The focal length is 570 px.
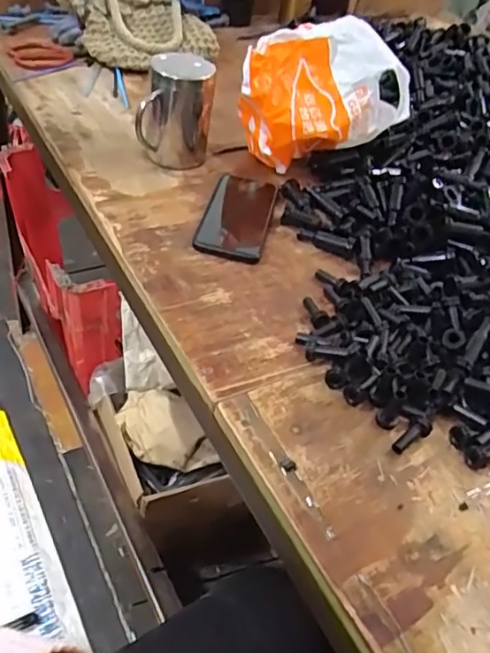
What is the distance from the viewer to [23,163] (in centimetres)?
109.3

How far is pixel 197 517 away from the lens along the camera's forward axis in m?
1.026

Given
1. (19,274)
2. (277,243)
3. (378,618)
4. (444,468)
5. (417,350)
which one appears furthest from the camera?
(19,274)

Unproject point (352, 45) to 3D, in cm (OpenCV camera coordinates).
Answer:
(13.0, -33.9, 68.6)

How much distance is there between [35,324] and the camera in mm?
1281

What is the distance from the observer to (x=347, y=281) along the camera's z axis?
0.588m

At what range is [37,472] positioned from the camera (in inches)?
45.99

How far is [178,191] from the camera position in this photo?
686 mm

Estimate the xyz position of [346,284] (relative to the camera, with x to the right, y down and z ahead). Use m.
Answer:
(0.102, -0.043, 0.580)

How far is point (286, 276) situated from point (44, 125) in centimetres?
40.0

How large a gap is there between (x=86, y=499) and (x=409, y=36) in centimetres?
107.6

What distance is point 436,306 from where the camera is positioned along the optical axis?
1.815ft

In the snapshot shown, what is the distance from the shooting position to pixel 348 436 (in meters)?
0.469

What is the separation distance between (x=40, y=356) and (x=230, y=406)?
0.994 metres

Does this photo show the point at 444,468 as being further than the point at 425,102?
No

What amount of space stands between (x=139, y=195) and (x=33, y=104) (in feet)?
0.821

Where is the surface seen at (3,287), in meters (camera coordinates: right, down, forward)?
(-0.614, -0.100, 1.446)

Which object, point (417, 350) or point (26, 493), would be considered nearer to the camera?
point (417, 350)

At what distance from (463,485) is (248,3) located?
1.014 m

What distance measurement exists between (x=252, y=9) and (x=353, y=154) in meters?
0.554

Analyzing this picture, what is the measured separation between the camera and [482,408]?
0.492 meters

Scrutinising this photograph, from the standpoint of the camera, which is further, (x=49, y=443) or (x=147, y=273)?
(x=49, y=443)

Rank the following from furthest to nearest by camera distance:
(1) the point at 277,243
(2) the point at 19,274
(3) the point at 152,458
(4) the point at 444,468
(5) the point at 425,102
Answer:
(2) the point at 19,274 → (3) the point at 152,458 → (5) the point at 425,102 → (1) the point at 277,243 → (4) the point at 444,468
